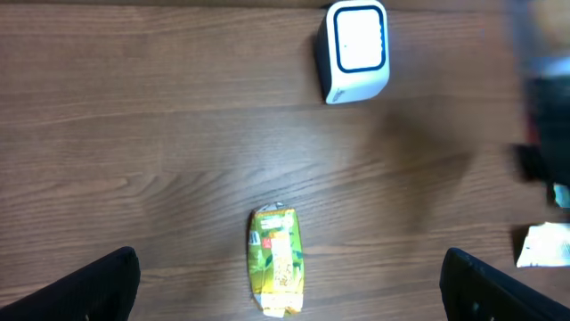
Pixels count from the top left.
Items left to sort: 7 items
Question: For alignment with the green-yellow packet @ (277, 261), is a left correction of the hand required?
Answer: Yes.

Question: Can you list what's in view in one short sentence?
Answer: A small green and yellow packet, a white box-like object with a dark-outlined top, black gripper tips, a blurry dark object and a few partly visible items at the right lie over a wood-grain surface.

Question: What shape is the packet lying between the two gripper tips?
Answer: A narrow rectangle

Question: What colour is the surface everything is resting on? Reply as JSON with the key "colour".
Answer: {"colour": "brown"}

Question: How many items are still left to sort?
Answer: 7 items

Question: State the lateral offset of the spot @ (357, 49) with respect to the gripper tips. Measure in cm. Roughly is fine.
Answer: Right by 10 cm.

Question: How far does the hand need to go straight ahead to be even with the spot @ (357, 49) (cm)? Roughly is fine.
Answer: 35 cm.

